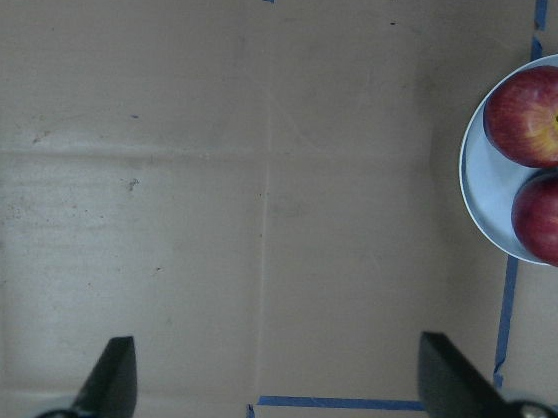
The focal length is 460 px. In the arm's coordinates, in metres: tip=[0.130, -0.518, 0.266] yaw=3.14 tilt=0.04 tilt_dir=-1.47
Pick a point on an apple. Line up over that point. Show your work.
Apple: pixel (521, 110)
Where the gripper would land: (256, 222)
Error right in the picture ≈ 0.199 m
Error up in the picture ≈ 0.092 m
Picture right, in the arm's axes = (cos(yaw), sin(yaw)) = (cos(3.14), sin(3.14)) = (-1.000, 0.002)
Picture up, in the arm's axes = (-sin(yaw), cos(yaw)) = (-0.002, -1.000)
Move = error right × picture right + error up × picture up = 0.199 × (-1.000, 0.002) + 0.092 × (-0.002, -1.000) = (-0.199, -0.092) m
Target = tip + move = (0.130, -0.518) + (-0.199, -0.092) = (-0.069, -0.610) m
Length of the move = √((-0.199)² + (-0.092)²) = 0.219 m
Lined up already (within 0.02 m)? 0.219 ≥ 0.02, so no
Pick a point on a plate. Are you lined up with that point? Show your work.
Plate: pixel (492, 178)
Where the gripper would land: (256, 222)
Error right in the picture ≈ 0.210 m
Error up in the picture ≈ 0.037 m
Picture right, in the arm's axes = (cos(yaw), sin(yaw)) = (cos(3.14), sin(3.14)) = (-1.000, 0.002)
Picture up, in the arm's axes = (-sin(yaw), cos(yaw)) = (-0.002, -1.000)
Move = error right × picture right + error up × picture up = 0.210 × (-1.000, 0.002) + 0.037 × (-0.002, -1.000) = (-0.210, -0.037) m
Target = tip + move = (0.130, -0.518) + (-0.210, -0.037) = (-0.080, -0.555) m
Length of the move = √((-0.210)² + (-0.037)²) = 0.213 m
Lined up (within 0.02 m)? 0.213 ≥ 0.02, so no
